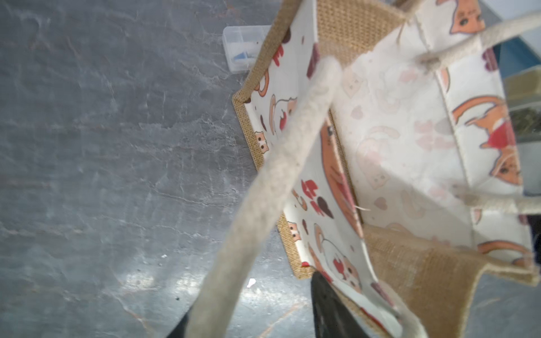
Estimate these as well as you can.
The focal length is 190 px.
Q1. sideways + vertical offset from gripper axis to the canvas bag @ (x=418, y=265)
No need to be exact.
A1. right 11 centimetres, down 3 centimetres

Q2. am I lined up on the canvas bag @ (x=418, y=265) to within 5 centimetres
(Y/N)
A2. N

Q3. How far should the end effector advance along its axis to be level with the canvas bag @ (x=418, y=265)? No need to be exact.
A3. 3 centimetres

